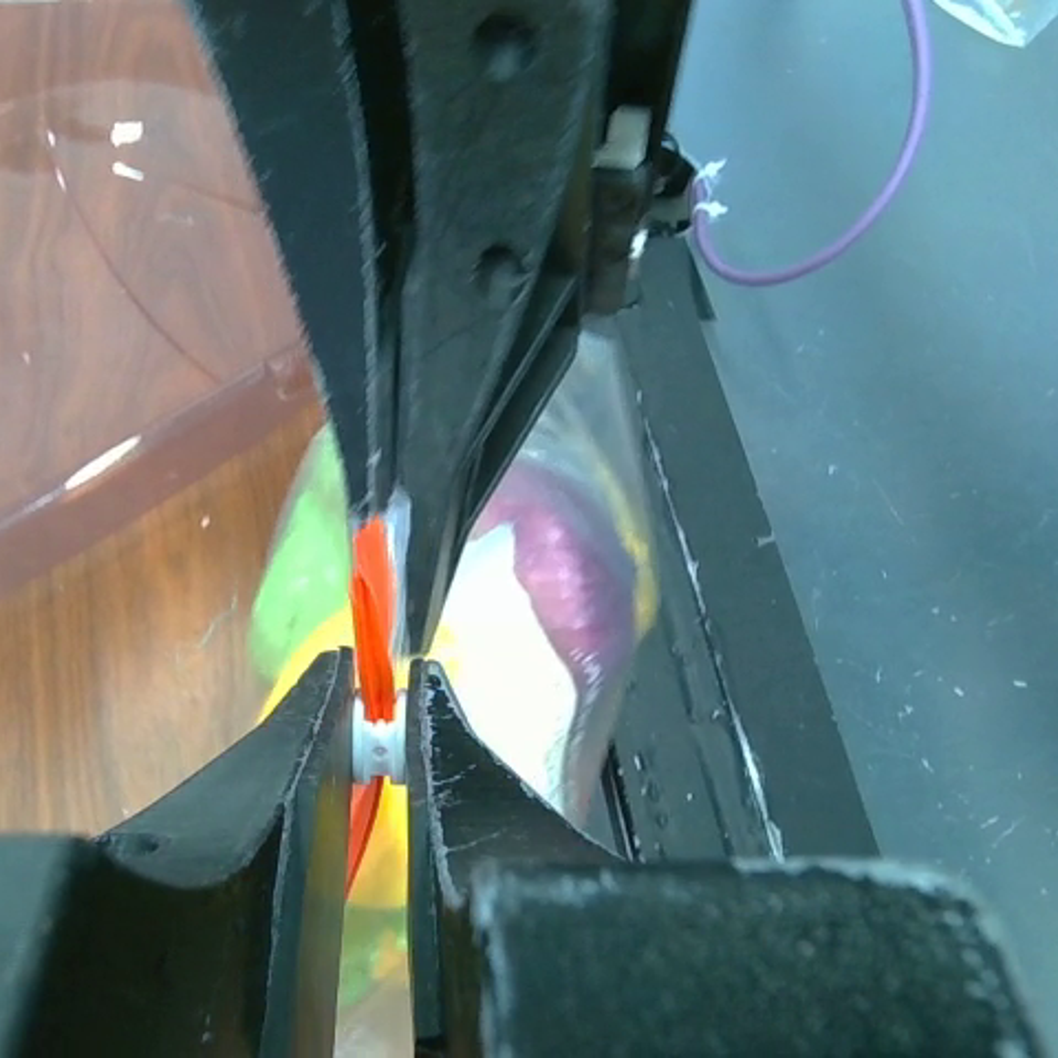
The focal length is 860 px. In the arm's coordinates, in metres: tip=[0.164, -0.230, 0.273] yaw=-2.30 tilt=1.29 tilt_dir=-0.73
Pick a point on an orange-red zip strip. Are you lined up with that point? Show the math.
Orange-red zip strip: at (371, 607)
Going straight down, the gripper lands at: (381, 678)
Error right in the image ≈ -0.002 m
Error up in the image ≈ 0.009 m
Image right, in the arm's axes = (cos(yaw), sin(yaw)) = (cos(-2.30), sin(-2.30)) = (-0.666, -0.746)
Image up, in the arm's axes = (-sin(yaw), cos(yaw)) = (0.746, -0.666)
Move = error right × image right + error up × image up = -0.002 × (-0.666, -0.746) + 0.009 × (0.746, -0.666) = (0.008, -0.005) m
Target = tip + move = (0.164, -0.230) + (0.008, -0.005) = (0.172, -0.235) m
Length of the move = √(0.008² + (-0.005)²) = 0.009 m
Lined up (within 0.02 m)? 0.009 < 0.02, so yes
